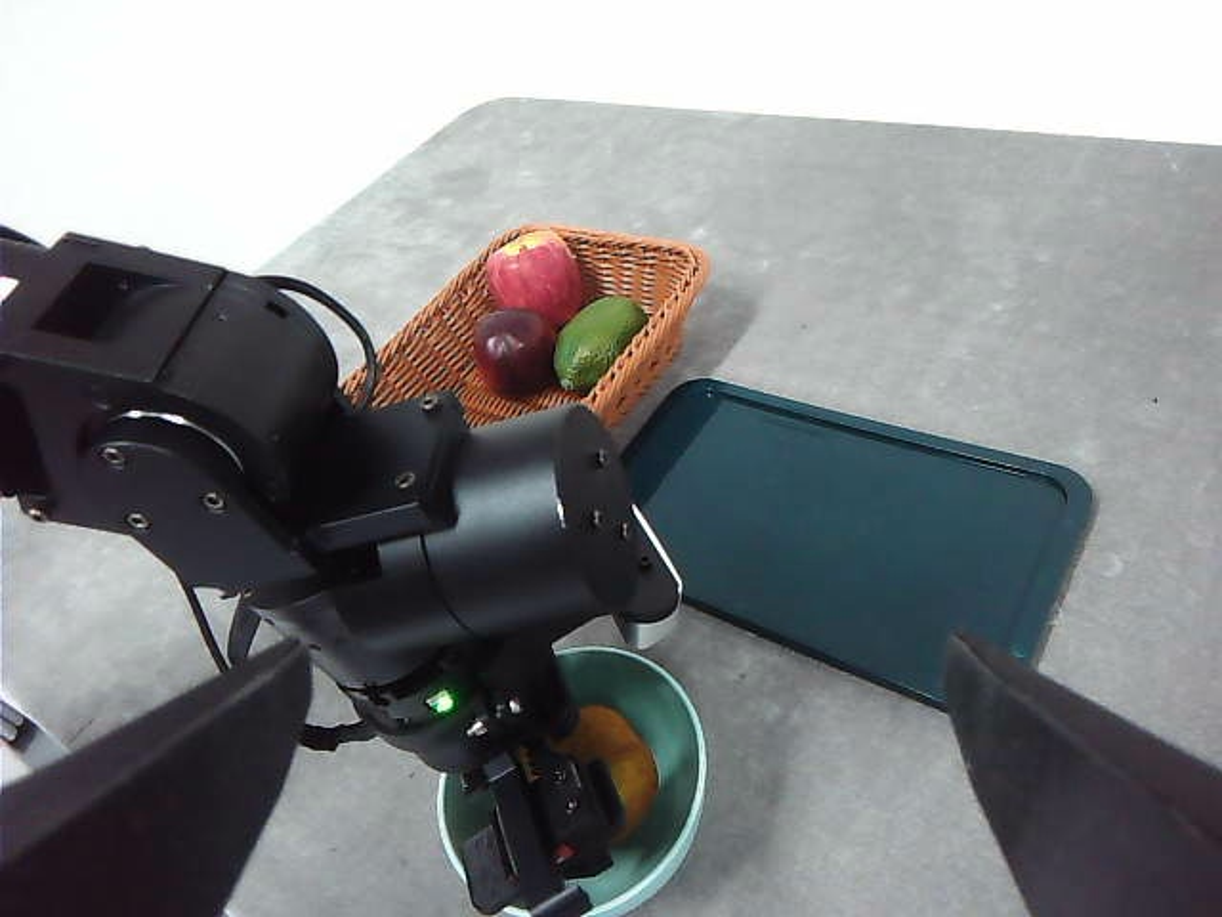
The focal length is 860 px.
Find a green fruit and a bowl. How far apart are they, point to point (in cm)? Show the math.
Green fruit: pixel (598, 339), depth: about 57.9 cm
Bowl: pixel (682, 736), depth: about 38.9 cm
Offset across the image: about 21.0 cm
Depth offset = 57.9 - 38.9 = 19.0 cm
Straight-line distance = sqrt(offset across the image^2 + depth offset^2) = sqrt(21.0^2 + 19.0^2) = 28.3 cm
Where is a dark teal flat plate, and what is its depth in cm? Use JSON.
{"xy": [860, 543], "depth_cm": 48.3}
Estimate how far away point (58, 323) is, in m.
0.21
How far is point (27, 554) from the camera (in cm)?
64.3
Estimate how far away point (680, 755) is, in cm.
38.9
